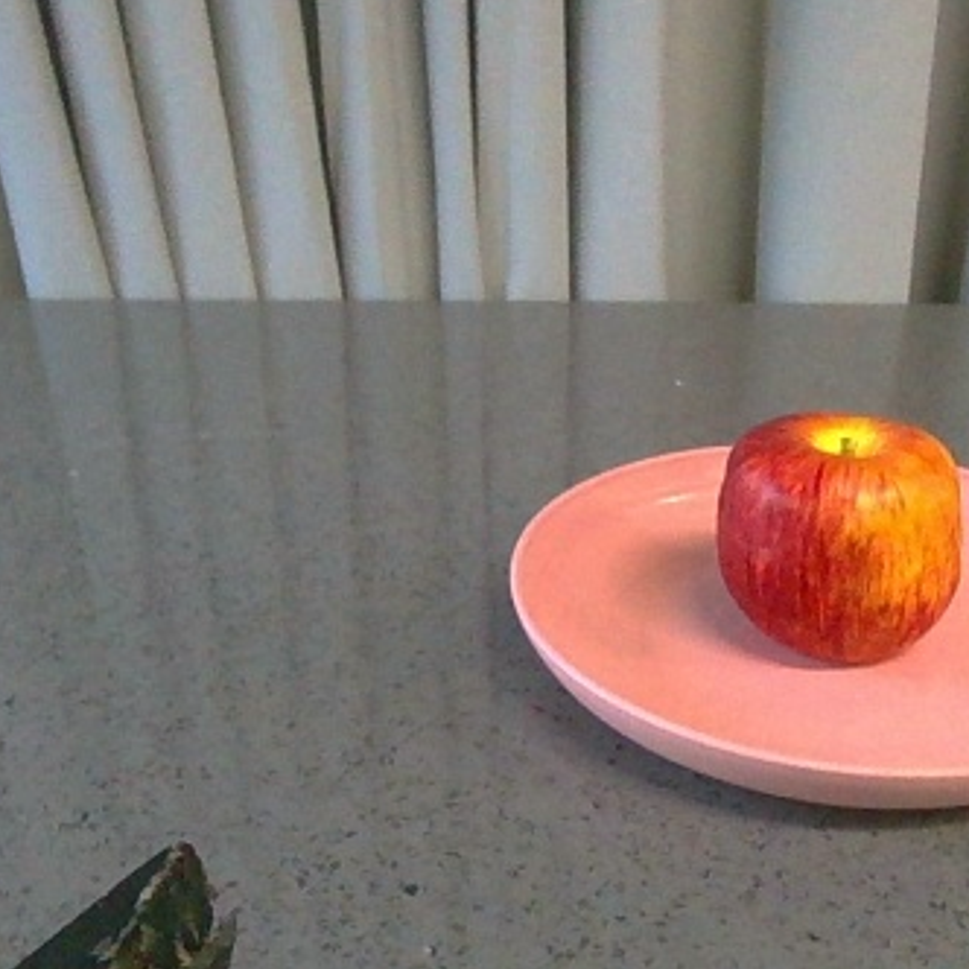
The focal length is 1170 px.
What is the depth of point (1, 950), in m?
0.25
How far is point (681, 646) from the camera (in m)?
0.35
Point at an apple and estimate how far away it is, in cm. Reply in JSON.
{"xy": [839, 503], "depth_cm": 30.4}
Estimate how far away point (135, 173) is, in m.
0.67
